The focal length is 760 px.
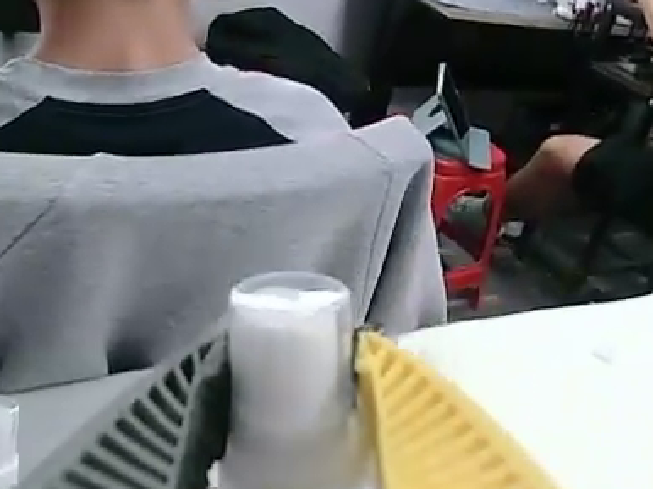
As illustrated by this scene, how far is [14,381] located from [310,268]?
21.5 centimetres

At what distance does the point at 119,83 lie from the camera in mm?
537

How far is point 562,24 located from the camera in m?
2.10

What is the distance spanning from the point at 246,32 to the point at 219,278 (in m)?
1.69

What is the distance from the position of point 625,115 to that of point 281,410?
6.955ft

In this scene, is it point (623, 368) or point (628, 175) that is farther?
point (628, 175)

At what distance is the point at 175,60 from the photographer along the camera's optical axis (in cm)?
57.5

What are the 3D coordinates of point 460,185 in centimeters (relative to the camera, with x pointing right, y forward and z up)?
(33.5, 189.8, 14.8)

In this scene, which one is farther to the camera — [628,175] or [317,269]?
[628,175]

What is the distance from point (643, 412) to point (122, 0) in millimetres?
514

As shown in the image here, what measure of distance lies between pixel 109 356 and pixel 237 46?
1.57 m

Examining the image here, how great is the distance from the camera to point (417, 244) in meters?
0.62

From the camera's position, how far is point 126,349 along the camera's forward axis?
547mm

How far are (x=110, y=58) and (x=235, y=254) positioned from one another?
0.579 feet

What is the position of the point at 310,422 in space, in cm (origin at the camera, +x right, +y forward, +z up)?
(-0.3, 12.4, -2.8)

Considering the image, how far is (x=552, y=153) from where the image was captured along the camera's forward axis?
2.01 m

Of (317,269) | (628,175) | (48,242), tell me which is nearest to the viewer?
(48,242)

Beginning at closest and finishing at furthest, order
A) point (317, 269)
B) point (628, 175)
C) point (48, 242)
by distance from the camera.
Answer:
point (48, 242) < point (317, 269) < point (628, 175)

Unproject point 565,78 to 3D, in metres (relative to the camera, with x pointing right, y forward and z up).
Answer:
(0.744, 2.354, 0.515)

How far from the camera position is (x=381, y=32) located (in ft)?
7.67

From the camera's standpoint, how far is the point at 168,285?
511 mm

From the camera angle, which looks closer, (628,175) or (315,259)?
(315,259)

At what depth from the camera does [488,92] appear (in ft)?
7.58
